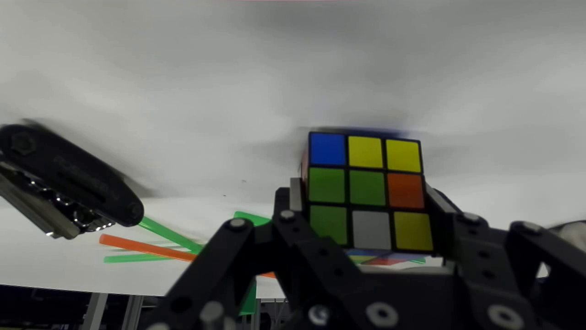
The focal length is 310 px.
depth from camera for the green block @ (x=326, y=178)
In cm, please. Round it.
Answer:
Somewhere near 15cm.
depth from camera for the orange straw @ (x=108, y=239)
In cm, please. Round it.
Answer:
Somewhere near 24cm.
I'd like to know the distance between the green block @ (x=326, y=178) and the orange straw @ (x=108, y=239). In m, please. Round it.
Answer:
roughly 0.19m
